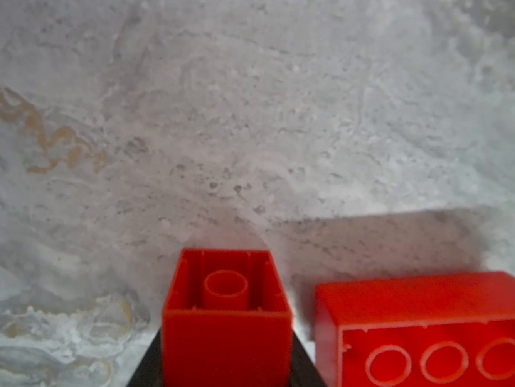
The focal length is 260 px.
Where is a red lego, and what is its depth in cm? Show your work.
Pixel: (221, 367)
Edge pixels: (162, 326), (291, 326)
Size in the image = 291 − 162 = 129 px
Physical size ≈ 3.2 cm
Depth = focal length × physical size / size in the image = 260 × 3.2 / 129 = 6.4 cm
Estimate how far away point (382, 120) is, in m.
0.082
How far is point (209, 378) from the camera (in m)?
0.065
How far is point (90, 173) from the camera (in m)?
0.087
